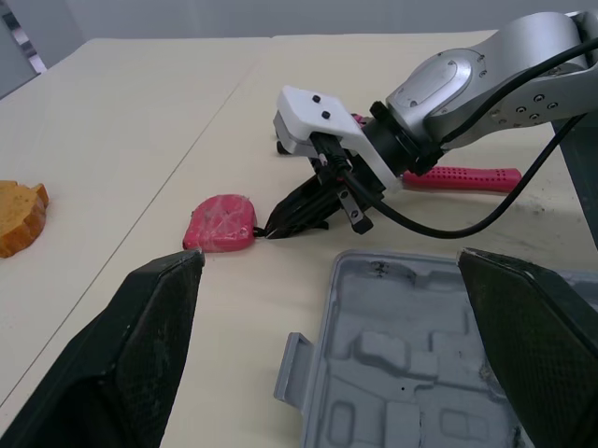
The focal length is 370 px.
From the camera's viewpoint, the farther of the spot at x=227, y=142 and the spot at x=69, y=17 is the spot at x=69, y=17.
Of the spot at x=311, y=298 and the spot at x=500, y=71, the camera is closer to the spot at x=500, y=71.
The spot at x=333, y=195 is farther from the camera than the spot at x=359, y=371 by 5cm.
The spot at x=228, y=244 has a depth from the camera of 31cm.
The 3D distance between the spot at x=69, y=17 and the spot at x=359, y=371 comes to 120cm.
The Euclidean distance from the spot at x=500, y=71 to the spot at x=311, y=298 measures 19cm.
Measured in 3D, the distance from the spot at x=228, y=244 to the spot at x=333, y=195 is 10cm.
